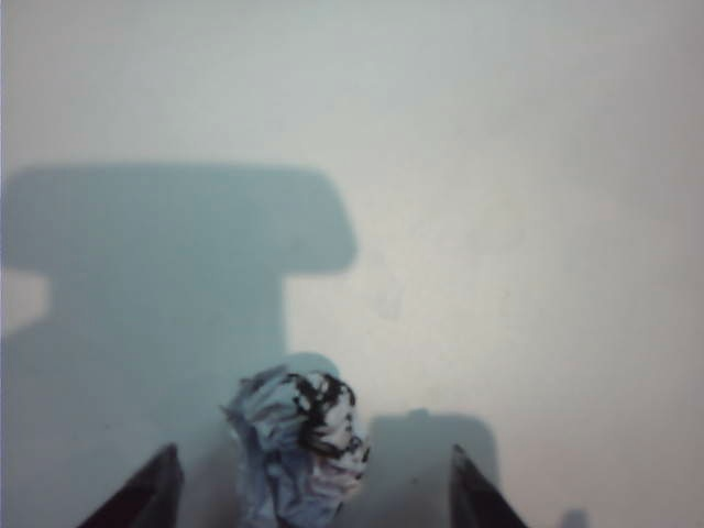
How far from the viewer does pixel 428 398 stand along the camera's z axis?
0.124 m

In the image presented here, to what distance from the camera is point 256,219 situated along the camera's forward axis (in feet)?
0.400

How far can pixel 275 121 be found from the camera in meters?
0.122

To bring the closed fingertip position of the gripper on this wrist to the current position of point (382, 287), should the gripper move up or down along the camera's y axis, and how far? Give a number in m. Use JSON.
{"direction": "up", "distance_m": 0.032}

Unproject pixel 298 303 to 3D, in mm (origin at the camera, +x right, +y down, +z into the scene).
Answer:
(-15, 9, 122)

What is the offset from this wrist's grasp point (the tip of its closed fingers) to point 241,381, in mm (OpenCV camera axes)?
(-19, -10, 25)

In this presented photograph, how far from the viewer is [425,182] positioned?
0.125 m

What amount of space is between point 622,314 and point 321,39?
0.334ft

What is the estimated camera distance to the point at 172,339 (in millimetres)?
120

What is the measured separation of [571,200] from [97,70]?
0.395 ft

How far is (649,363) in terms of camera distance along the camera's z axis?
127 millimetres

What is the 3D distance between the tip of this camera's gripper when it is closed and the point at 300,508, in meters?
0.015

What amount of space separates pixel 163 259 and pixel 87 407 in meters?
0.039

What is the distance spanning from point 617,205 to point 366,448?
0.086m

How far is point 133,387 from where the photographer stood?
0.392 ft

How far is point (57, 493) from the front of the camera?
11.8 centimetres

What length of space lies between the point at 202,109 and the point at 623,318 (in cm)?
11.7

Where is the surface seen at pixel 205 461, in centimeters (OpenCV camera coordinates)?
(-3.7, 4.7, 12.0)

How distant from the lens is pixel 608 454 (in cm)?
12.6

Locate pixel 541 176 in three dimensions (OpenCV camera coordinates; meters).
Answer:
(0.045, -0.022, 0.126)

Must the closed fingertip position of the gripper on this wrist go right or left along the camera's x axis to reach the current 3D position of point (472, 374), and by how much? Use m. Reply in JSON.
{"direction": "right", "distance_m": 0.037}

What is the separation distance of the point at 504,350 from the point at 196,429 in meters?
0.078
